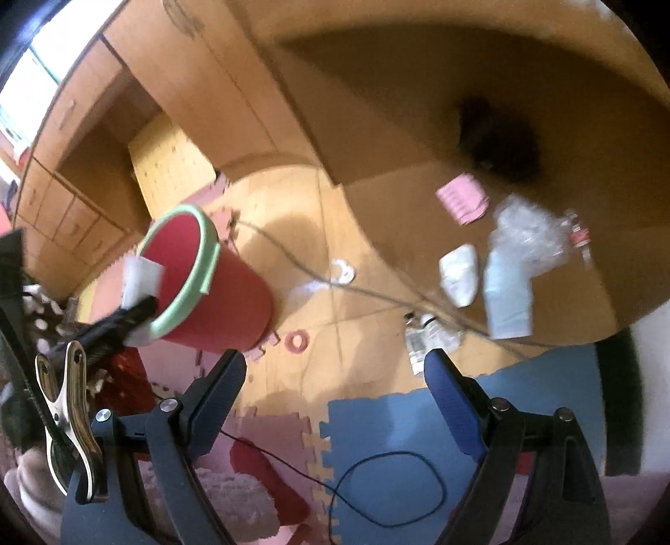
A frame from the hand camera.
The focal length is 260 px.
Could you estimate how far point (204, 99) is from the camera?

roughly 19.2 inches

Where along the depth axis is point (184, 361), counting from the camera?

roughly 22.2 inches

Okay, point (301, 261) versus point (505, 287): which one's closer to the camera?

point (505, 287)

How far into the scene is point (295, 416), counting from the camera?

roughly 17.2 inches

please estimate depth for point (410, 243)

roughly 14.7 inches

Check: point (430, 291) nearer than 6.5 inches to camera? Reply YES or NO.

NO

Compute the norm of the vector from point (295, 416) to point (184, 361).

roughly 13.5 inches

